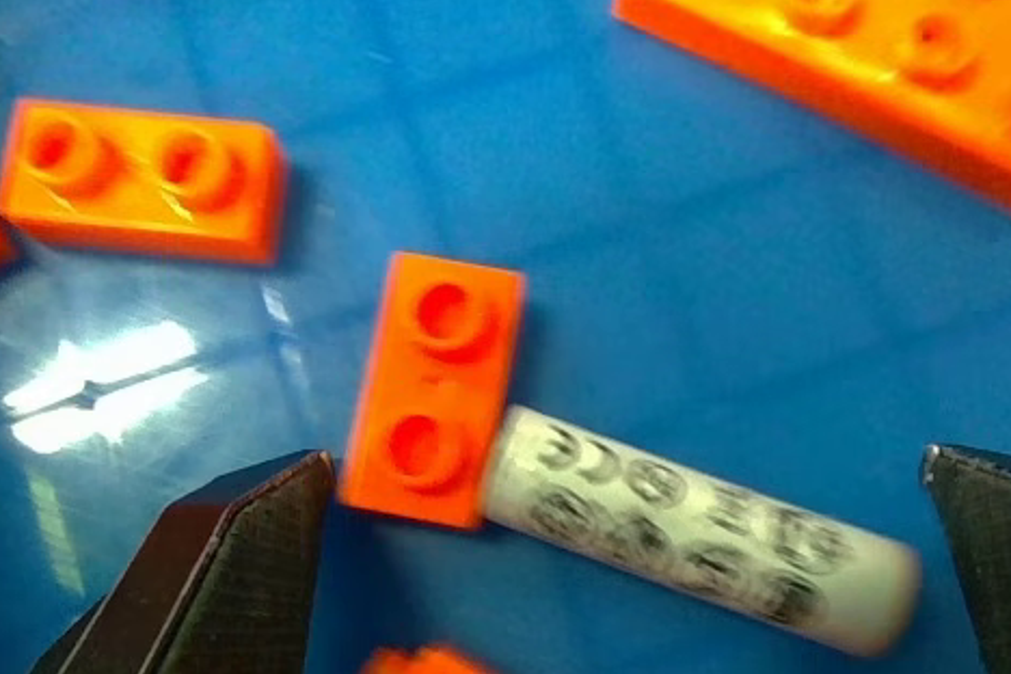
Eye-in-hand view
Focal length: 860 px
The small orange block at (433, 387) has a width of 1.7 centimetres.
Judging from the image, the small orange block at (433, 387) is about 3.1 centimetres long.
The scene depth at the small orange block at (433, 387) is 10.2 centimetres.
